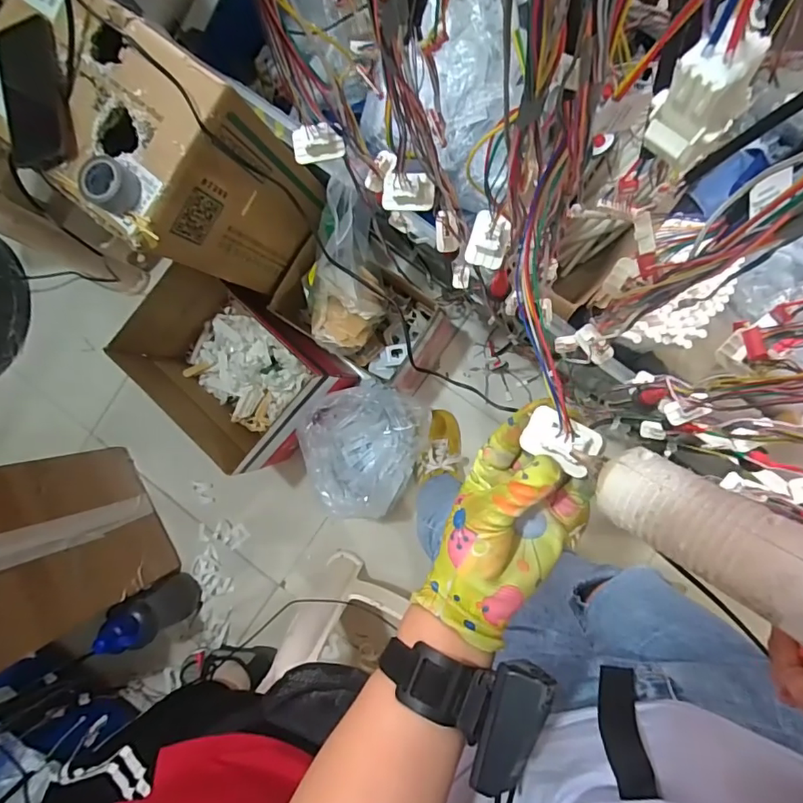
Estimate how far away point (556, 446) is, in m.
0.280
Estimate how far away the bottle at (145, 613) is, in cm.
108.3
